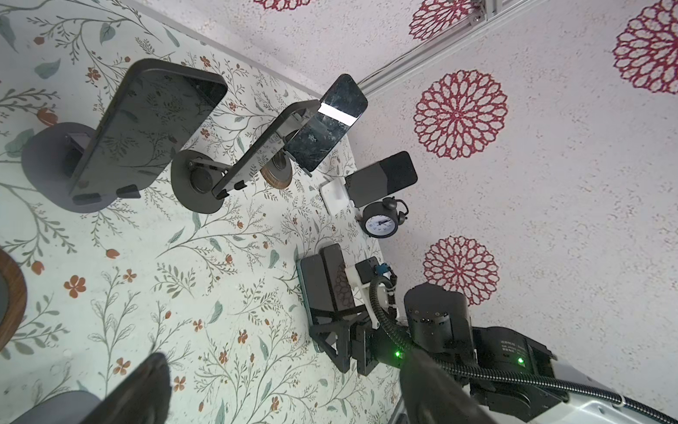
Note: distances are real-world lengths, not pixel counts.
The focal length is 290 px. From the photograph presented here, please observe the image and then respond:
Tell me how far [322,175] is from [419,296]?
359 millimetres

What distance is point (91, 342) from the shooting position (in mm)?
223

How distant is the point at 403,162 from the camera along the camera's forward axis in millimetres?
651

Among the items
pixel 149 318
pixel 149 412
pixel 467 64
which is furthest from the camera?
pixel 467 64

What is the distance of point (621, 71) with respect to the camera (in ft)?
2.20

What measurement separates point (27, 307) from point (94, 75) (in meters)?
0.23

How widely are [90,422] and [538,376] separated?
1.424 ft

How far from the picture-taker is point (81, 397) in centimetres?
20.9

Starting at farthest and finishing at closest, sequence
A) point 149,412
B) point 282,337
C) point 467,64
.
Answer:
point 467,64 → point 282,337 → point 149,412

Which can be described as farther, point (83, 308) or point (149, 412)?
point (83, 308)

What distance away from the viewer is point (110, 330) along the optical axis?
0.779 ft

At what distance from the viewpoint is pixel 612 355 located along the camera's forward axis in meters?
0.72

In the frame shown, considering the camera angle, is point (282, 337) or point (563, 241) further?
point (563, 241)

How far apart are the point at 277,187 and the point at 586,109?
668 millimetres

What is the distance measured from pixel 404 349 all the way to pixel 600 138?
0.61 metres

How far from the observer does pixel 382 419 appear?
2.011 ft

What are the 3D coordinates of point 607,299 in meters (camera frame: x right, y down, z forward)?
(0.542, 0.167, 0.714)

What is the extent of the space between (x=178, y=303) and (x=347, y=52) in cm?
64.3

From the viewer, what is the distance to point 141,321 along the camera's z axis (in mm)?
261

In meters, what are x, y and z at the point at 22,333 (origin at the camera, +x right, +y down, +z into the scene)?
(-0.239, 0.087, 0.186)

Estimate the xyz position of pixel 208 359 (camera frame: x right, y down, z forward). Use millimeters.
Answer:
(-149, 156, 315)

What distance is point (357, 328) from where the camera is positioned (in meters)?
0.43
